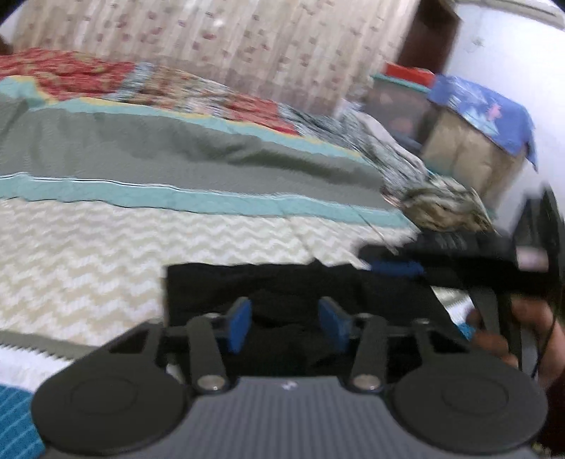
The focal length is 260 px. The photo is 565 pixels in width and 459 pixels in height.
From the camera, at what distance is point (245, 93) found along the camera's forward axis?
1.187m

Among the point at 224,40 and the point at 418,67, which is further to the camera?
the point at 418,67

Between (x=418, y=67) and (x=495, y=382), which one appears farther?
(x=418, y=67)

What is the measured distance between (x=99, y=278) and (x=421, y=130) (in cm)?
125.5

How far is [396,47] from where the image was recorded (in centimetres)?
123.6

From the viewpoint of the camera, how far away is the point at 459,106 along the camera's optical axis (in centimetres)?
76.7

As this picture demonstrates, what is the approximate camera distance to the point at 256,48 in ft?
3.402

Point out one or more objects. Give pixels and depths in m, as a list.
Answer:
- patterned bedspread (141, 240): 0.323 m
- blue cover (487, 106): 0.687 m
- black pants (283, 285): 0.316 m
- crumpled patterned cloth (441, 204): 0.650 m

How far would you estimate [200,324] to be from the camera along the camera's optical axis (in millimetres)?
92

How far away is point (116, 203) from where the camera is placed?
365 mm

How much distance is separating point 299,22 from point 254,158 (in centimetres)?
99.2

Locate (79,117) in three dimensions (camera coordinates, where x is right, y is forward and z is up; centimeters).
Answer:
(-50.5, 43.4, 30.8)

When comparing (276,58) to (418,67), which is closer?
(276,58)

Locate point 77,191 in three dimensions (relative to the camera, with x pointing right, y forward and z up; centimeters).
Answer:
(-36.8, 34.7, 9.2)

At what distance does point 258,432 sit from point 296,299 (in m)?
0.264

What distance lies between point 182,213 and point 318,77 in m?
1.259

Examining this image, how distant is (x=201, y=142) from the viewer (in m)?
0.580

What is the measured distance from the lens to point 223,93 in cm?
89.5
